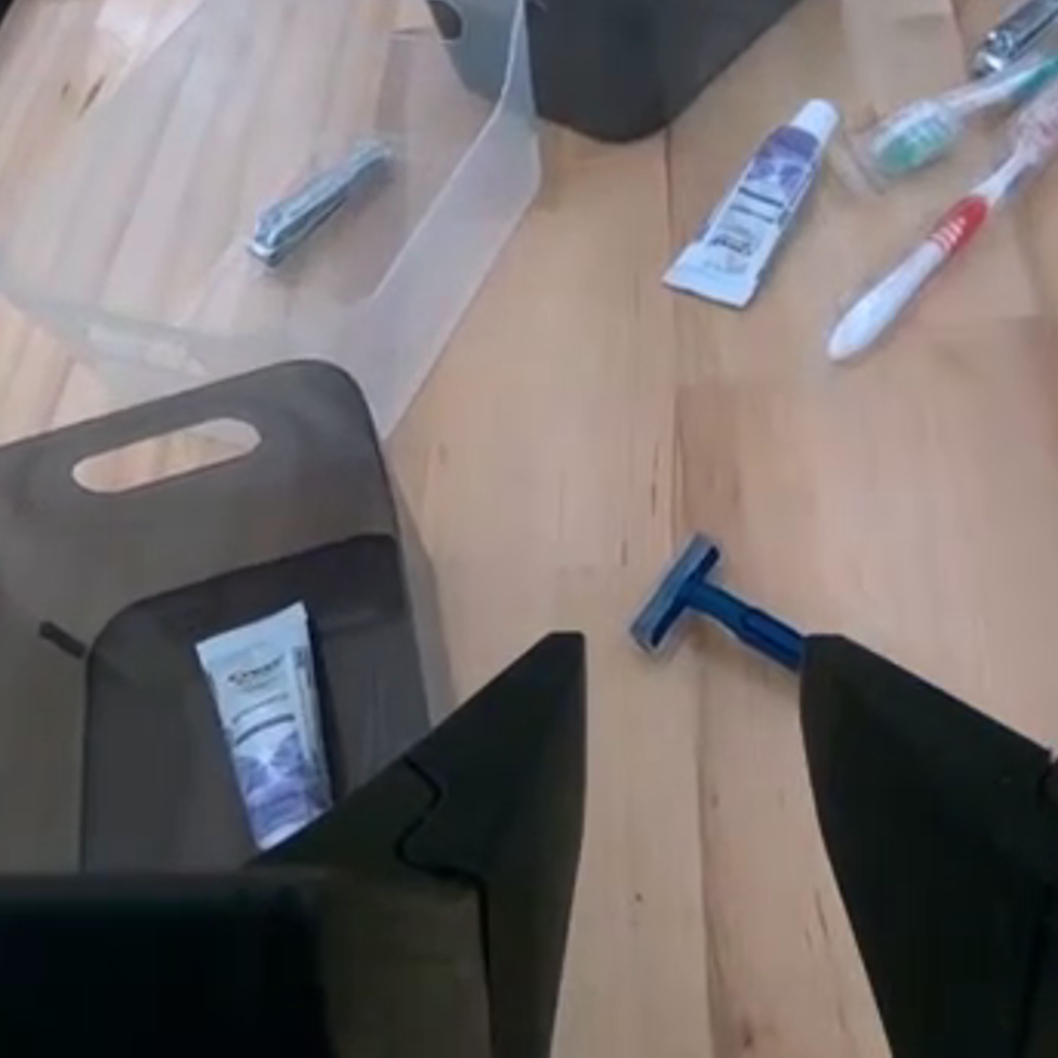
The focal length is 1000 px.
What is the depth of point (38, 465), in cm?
29.3
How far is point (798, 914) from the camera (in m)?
0.265
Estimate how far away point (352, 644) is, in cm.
32.5
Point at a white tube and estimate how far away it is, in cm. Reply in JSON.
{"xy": [266, 724], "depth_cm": 29.2}
